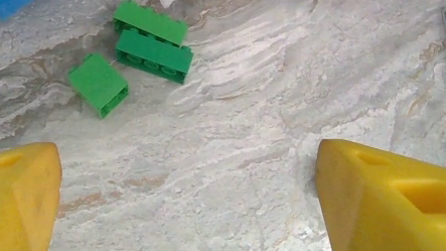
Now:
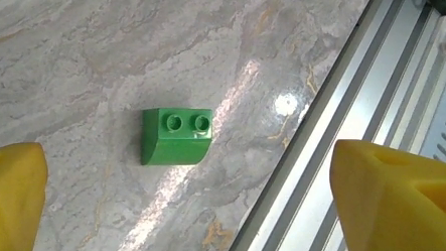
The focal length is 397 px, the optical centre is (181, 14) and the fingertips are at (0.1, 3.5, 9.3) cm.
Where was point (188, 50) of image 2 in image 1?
[353, 122]
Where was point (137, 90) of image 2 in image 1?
[315, 144]
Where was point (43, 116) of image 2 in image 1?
[254, 150]
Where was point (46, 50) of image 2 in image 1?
[257, 108]
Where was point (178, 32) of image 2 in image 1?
[345, 108]
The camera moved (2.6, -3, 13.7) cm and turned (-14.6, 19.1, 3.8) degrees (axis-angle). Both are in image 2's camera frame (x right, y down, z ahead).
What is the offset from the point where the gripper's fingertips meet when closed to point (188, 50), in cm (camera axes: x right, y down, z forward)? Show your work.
Same point in image 1: (353, 122)
Lens distortion: small
Without the rotation = (353, 122) rotated by (14.6, -19.1, -3.8) degrees = (210, 7)
Shift in y = 7 − 50 = -43 px
Pixels from centre = 7 − 14 = -7 px
Depth = (focal length × move down − pixels from centre × move ahead) ÷ shift = (397 × (-3) − (-7) × 13.7) ÷ (-43) = (-1191 − (-95.9)) ÷ (-43) = -1095.1 ÷ (-43) = 25.5 cm
Right of the camera = (x − centre x) × depth ÷ focal length = (188 − 181) × 25.5 ÷ 397 = 0.4 cm
Down from the camera = (y − centre y) × depth ÷ focal length = (50 − 14) × 25.5 ÷ 397 = 2.3 cm
From the fingertips = (right, down, depth) − fingertips = (0.4, 2.3, 25.5) − (0.1, 3.5, 9.3) = (0.3, -1.2, 16.2) cm
Between the fingers? no
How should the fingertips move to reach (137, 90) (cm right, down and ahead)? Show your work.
Same point in image 1: (315, 144)
Lens distortion: small
Without the rotation = (315, 144) rotated by (14.6, -19.1, -3.8) degrees = (179, 30)
Shift in y = 30 − 90 = -60 px
Pixels from centre = 30 − 14 = 16 px
Depth = (focal length × move down − pixels from centre × move ahead) ÷ shift = (397 × (-3) − 16 × 13.7) ÷ (-60) = (-1191 − 219.2) ÷ (-60) = -1410.2 ÷ (-60) = 23.5 cm
Right of the camera = (x − centre x) × depth ÷ focal length = (137 − 181) × 23.5 ÷ 397 = -2.6 cm
Down from the camera = (y − centre y) × depth ÷ focal length = (90 − 14) × 23.5 ÷ 397 = 4.5 cm
From the fingertips = (right, down, depth) − fingertips = (-2.6, 4.5, 23.5) − (0.1, 3.5, 9.3) = (-2.7, 1.0, 14.2) cm
Between the fingers? no
